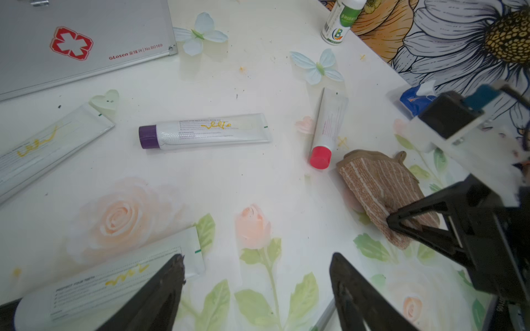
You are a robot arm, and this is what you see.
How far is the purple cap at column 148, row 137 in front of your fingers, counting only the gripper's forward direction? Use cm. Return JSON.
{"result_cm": 15.2}
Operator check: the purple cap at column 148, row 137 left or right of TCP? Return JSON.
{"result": "left"}
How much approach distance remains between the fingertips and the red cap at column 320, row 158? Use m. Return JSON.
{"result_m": 0.172}
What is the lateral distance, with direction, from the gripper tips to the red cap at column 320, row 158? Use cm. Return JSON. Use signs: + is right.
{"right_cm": 8.3}
